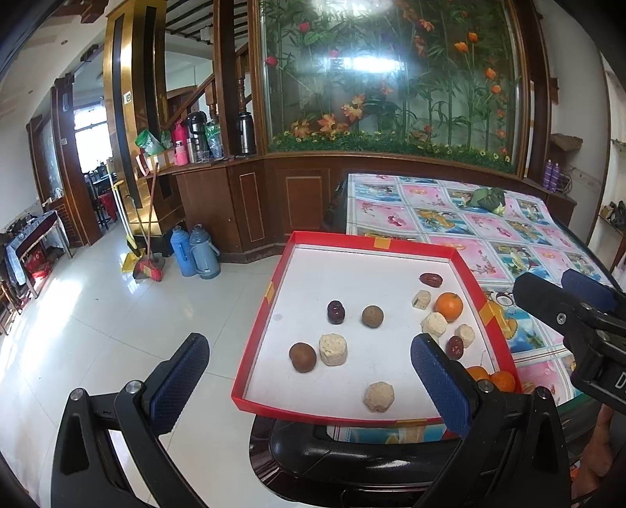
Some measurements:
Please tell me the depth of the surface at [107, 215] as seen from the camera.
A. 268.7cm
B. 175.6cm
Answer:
A
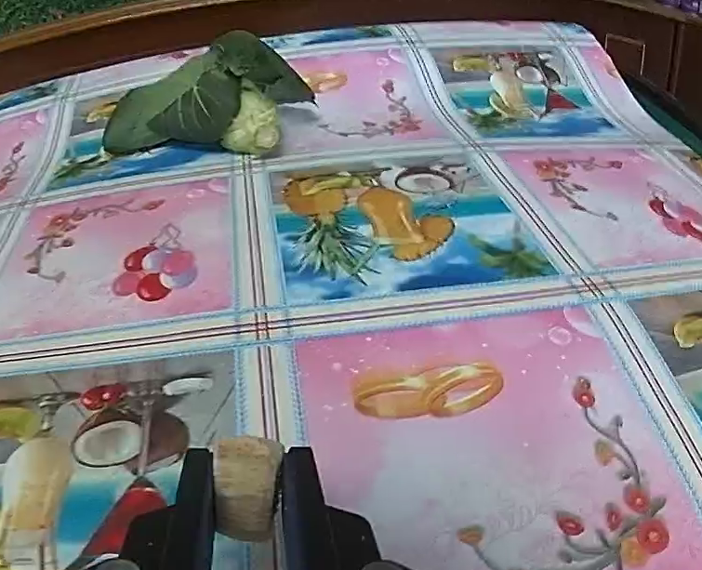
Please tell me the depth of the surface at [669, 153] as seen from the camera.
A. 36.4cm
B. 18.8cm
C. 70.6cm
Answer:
A
